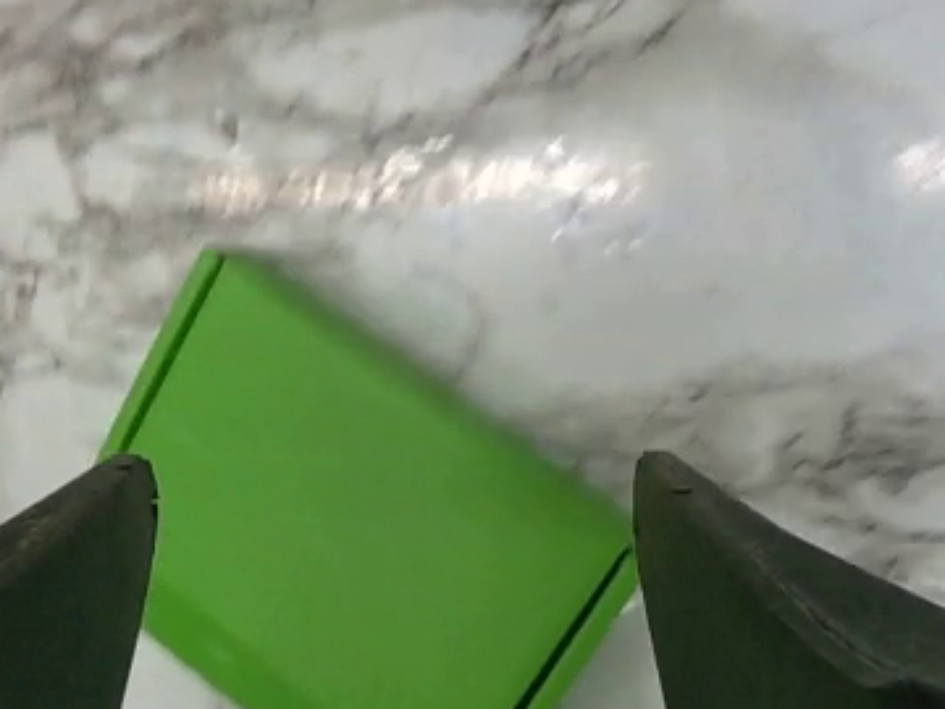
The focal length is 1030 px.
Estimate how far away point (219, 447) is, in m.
0.26
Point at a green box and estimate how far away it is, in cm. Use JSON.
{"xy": [381, 571], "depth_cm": 24.2}
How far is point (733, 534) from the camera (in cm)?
10.7
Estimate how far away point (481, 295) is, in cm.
25.5
